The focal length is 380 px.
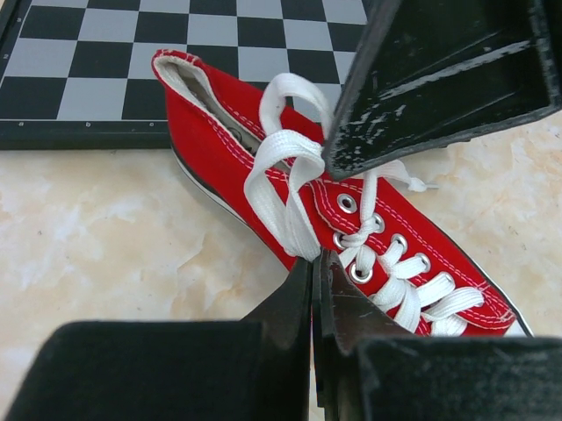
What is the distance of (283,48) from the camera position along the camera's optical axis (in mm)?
284

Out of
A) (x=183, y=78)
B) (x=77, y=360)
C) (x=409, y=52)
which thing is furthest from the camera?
(x=183, y=78)

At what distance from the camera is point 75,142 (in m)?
0.234

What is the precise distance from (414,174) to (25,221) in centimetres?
24.1

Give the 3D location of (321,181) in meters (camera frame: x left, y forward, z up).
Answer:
(-0.017, 0.158, 0.012)

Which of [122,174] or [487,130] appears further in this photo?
[122,174]

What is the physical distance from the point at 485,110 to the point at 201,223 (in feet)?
0.542

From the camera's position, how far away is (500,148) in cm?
28.0

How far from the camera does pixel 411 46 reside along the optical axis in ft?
0.381

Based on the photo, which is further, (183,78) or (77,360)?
(183,78)

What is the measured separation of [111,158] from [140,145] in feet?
0.076

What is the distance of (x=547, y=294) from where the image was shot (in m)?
0.222

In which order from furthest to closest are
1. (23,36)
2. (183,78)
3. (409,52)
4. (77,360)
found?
(23,36)
(183,78)
(409,52)
(77,360)

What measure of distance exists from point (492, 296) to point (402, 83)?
11.7 cm

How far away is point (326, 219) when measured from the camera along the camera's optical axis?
15.3cm

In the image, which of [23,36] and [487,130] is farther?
[23,36]

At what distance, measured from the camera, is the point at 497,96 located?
120mm

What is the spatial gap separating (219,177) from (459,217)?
0.540 ft

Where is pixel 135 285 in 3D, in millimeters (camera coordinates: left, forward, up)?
(77, 211, -40)

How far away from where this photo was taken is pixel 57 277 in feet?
0.693

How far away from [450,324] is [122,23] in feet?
0.955

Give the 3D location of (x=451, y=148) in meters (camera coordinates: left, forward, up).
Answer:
(-0.130, 0.276, 0.047)

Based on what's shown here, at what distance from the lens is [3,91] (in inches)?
9.64
